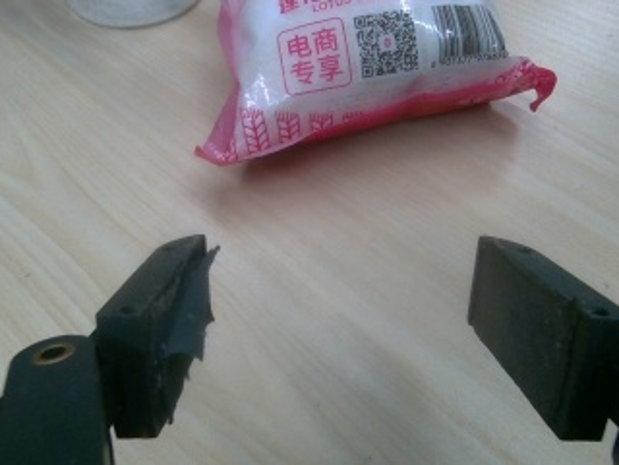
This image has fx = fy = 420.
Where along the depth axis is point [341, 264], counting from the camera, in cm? 15.4 cm
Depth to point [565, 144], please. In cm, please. 18.9 cm
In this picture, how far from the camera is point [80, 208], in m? 0.164 m
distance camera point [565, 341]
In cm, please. 6.9 cm
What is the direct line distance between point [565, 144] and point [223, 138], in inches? 5.9 in
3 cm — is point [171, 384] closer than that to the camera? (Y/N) N
